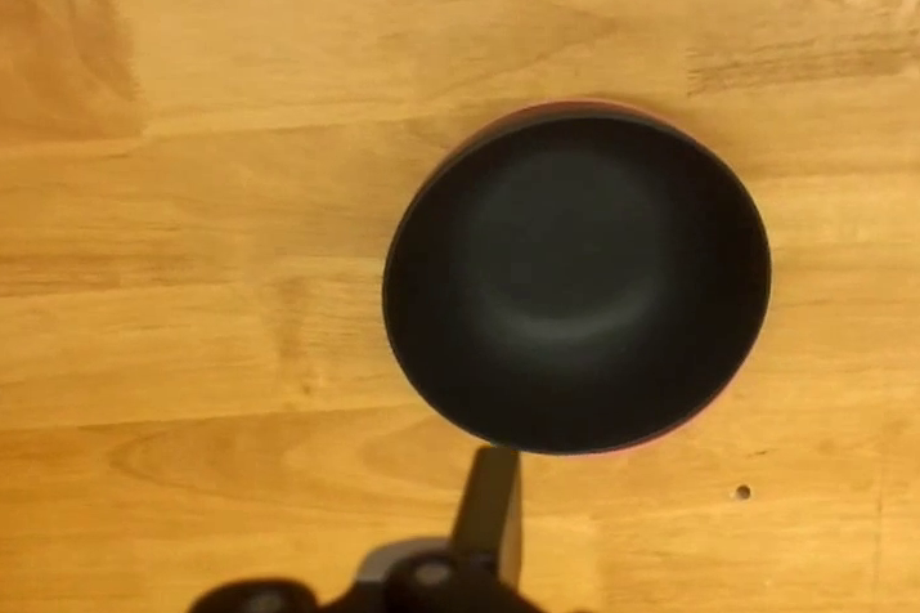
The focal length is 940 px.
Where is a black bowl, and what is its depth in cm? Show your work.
Position in the image: (578, 258)
Endpoints: (413, 201), (739, 364)
Apparent size = √((739 − 413)² + (364 − 201)²) = 364 px
Real size ≈ 17.4 cm
Distance = focal length × real size ÷ apparent size = 940 × 17.4 ÷ 364 = 44.9 cm
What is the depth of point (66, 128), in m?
0.475
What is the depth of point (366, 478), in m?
0.552
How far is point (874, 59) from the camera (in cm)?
46.4
